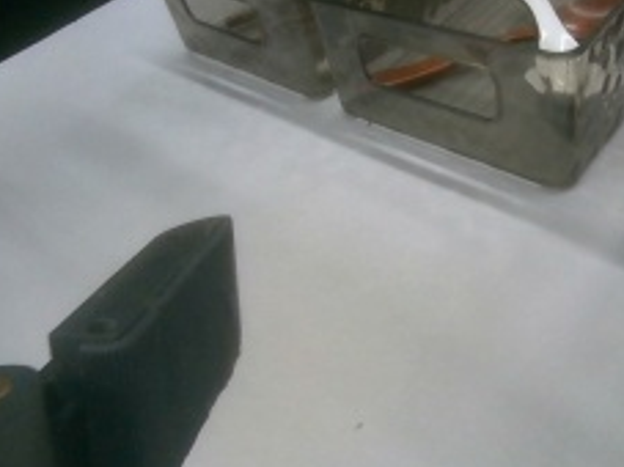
Which of these is closer to the viewer: the spot at pixel (x=314, y=42) or the spot at pixel (x=12, y=391)?
Answer: the spot at pixel (x=12, y=391)
From this vantage point, how far off is the spot at pixel (x=185, y=372)?
Answer: 7.9cm
Work out how much farther the spot at pixel (x=482, y=361) lies from the camera than the spot at pixel (x=72, y=402) does.
Answer: 16.0cm
Pick the nearer of the spot at pixel (x=174, y=259) and the spot at pixel (x=174, y=127).
Answer: the spot at pixel (x=174, y=259)
